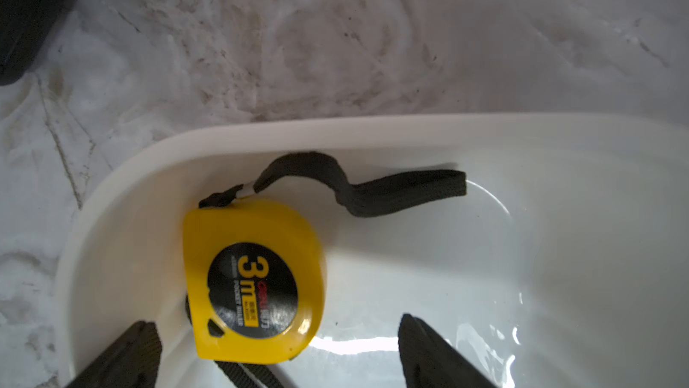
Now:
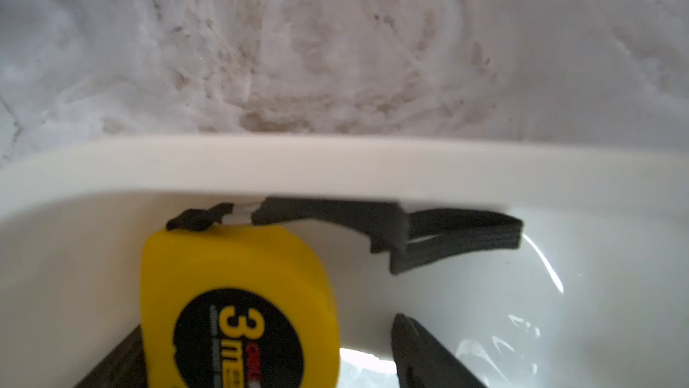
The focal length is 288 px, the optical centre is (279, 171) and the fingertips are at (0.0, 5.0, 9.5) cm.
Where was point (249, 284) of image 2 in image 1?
[256, 238]
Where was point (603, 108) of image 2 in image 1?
[530, 82]
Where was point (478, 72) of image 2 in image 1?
[428, 67]
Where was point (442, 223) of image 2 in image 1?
[406, 182]
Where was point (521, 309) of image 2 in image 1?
[486, 245]
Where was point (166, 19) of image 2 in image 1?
[192, 54]
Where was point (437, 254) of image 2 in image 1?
[399, 204]
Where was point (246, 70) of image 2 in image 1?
[252, 84]
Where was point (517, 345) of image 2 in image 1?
[486, 275]
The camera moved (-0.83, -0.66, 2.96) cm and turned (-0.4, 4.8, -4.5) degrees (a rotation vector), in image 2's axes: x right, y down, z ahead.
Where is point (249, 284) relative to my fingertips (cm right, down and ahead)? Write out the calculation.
In image 1: (256, 238)
Lens distortion: small
Without the rotation = (256, 238) rotated by (0.4, -4.8, 4.5) degrees = (226, 234)
Parallax in y = 234 − 284 = -50 px
Pixels from centre = 234 − 171 = 63 px
Depth = (focal length × move down − pixels from centre × move ahead) ÷ parallax = (288 × (-0.66) − 63 × 2.96) ÷ (-50) = (-190.08 − 186.48) ÷ (-50) = -376.56 ÷ (-50) = 7.5 cm
Right of the camera ≈ -0.8 cm
Down from the camera ≈ 2.8 cm
From the fingertips = (right, down, depth) − fingertips = (-0.8, 2.8, 7.5) − (0.0, 5.0, 9.5) = (-0.8, -2.2, -2.0) cm
Between the fingers? no
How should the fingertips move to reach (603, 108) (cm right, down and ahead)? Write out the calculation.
In image 1: (530, 82)
Lens distortion: small
Without the rotation = (530, 82) rotated by (0.4, -4.8, 4.5) degrees = (496, 104)
Parallax in x = 496 − 603 = -107 px
Pixels from centre = 496 − 279 = 217 px
Depth = (focal length × move right − pixels from centre × move ahead) ÷ parallax = (288 × (-0.83) − 217 × 2.96) ÷ (-107) = (-239.04 − 642.32) ÷ (-107) = -881.36 ÷ (-107) = 8.2 cm
Right of the camera = (x − centre x) × depth ÷ focal length = (603 − 279) × 8.2 ÷ 288 = 9.2 cm
Down from the camera = (y − centre y) × depth ÷ focal length = (108 − 171) × 8.2 ÷ 288 = -1.8 cm
From the fingertips = (right, down, depth) − fingertips = (9.2, -1.8, 8.2) − (0.0, 5.0, 9.5) = (9.2, -6.8, -1.3) cm
Between the fingers? no
